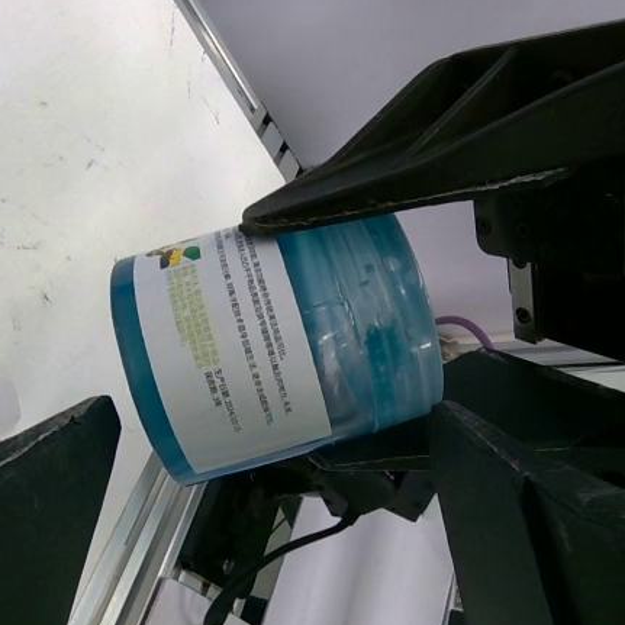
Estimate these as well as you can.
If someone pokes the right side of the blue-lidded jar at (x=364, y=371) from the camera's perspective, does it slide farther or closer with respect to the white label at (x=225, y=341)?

closer

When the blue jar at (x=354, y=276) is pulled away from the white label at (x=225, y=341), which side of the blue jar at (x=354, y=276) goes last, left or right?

left

